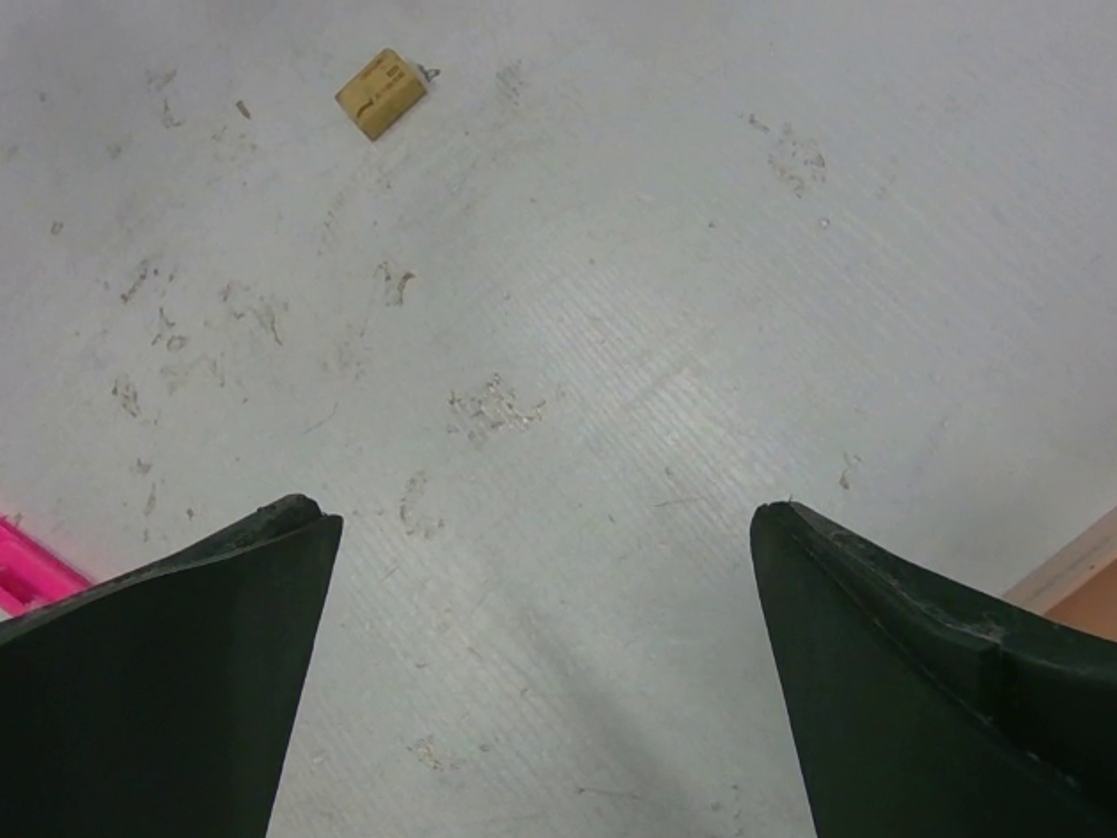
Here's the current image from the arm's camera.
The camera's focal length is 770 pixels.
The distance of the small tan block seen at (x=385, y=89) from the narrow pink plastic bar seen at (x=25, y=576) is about 25 centimetres.
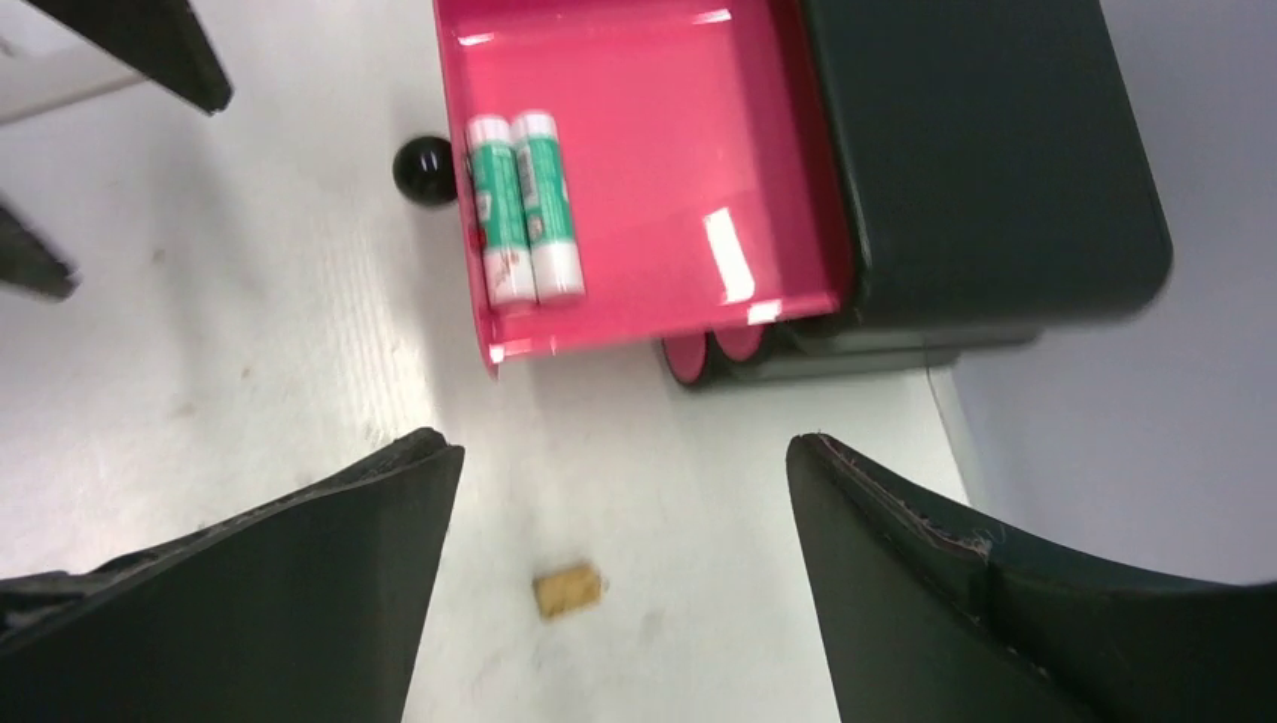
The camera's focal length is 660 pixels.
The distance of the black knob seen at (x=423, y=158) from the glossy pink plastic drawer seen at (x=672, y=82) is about 12 centimetres.
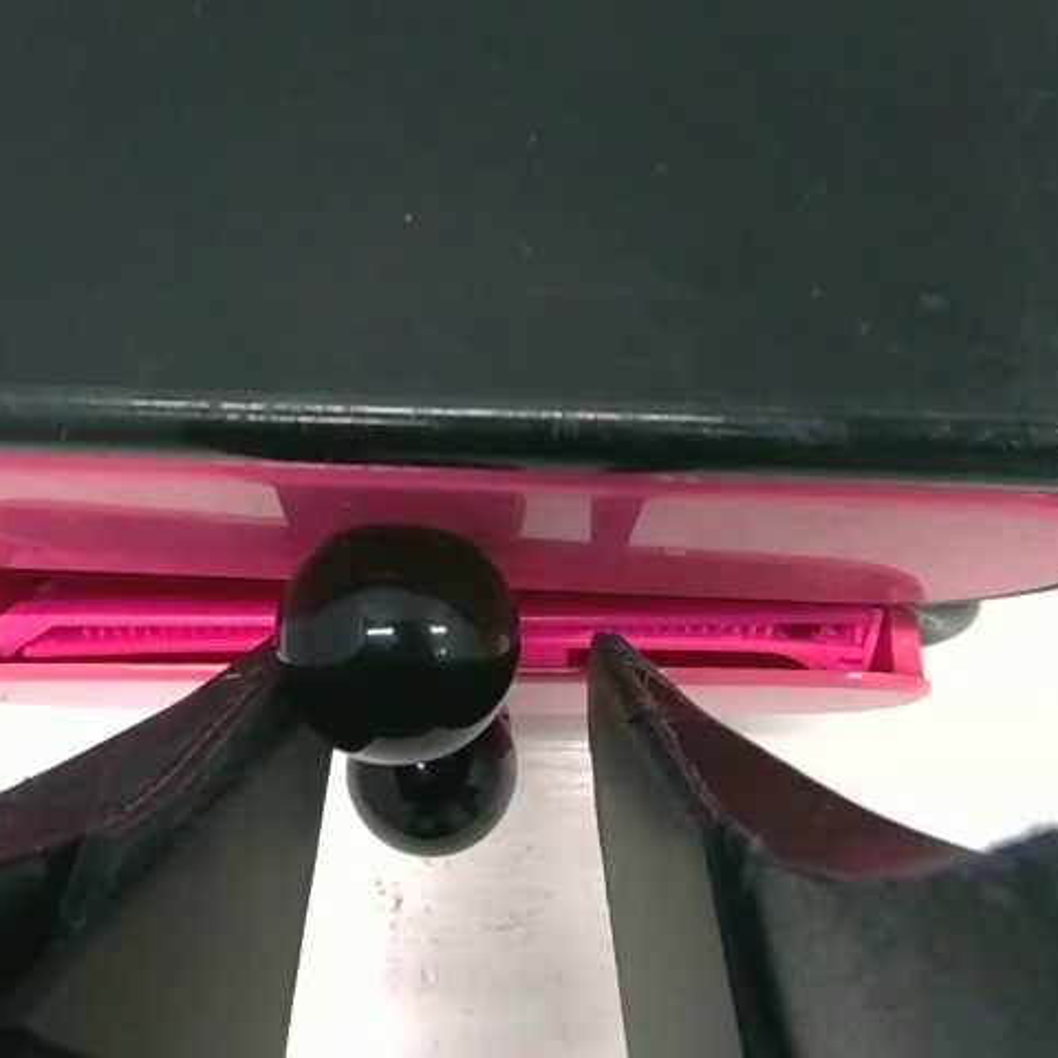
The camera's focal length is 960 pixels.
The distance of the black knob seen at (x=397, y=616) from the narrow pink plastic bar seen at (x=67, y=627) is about 8 centimetres.
